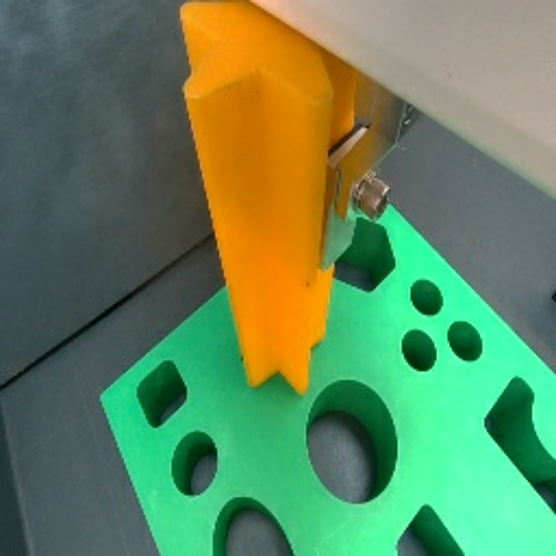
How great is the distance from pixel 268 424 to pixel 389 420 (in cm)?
7.3

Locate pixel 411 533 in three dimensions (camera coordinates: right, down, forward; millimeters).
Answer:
(89, 120, 214)

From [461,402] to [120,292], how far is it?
26.2cm

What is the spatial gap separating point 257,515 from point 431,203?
26.5 cm

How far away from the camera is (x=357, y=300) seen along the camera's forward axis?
23.4 cm

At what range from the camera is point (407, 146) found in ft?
1.199

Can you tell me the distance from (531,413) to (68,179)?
342mm

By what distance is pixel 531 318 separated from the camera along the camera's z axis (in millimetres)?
280

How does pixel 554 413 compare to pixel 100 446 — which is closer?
pixel 554 413

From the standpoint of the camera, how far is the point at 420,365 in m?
0.237

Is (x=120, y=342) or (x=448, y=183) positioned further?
(x=448, y=183)

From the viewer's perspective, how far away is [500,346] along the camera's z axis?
21.8 centimetres

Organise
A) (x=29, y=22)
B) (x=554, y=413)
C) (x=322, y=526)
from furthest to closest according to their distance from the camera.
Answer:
(x=29, y=22) → (x=554, y=413) → (x=322, y=526)

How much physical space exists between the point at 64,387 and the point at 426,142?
39.0 cm

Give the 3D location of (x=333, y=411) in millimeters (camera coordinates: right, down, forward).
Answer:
(46, 73, 251)

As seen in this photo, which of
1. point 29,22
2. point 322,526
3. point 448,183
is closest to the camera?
point 322,526

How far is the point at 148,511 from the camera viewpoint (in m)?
0.185

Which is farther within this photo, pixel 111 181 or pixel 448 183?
pixel 448 183

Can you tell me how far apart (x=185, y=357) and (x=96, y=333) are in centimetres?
11.2

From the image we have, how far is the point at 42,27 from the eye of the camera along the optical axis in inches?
9.62

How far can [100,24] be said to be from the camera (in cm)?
25.8

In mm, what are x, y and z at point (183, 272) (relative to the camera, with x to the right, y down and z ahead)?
(-79, -5, 307)

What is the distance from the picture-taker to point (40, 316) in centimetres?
26.7
